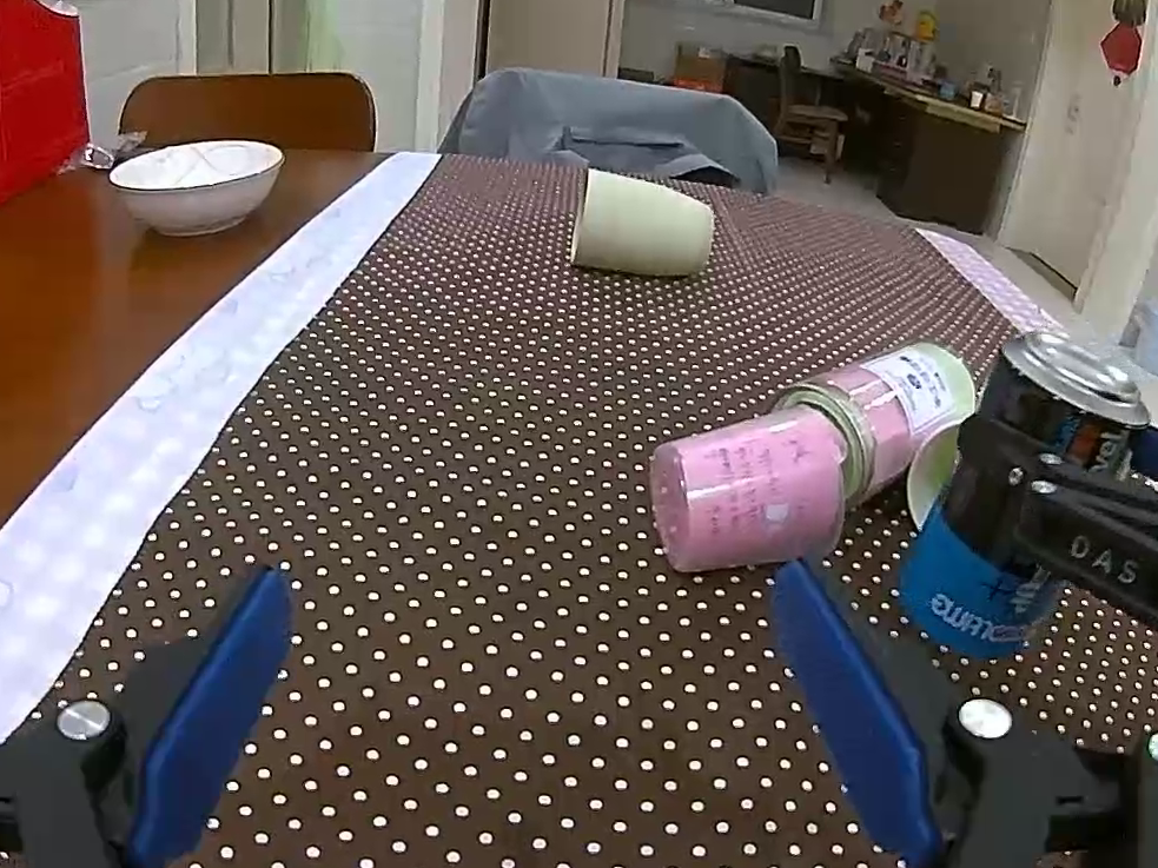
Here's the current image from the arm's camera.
Estimate the distance from the camera to the white bowl located at (x=225, y=187). (in mm) -> 570
The white cup located at (x=630, y=225): how wide in mm? -> 73
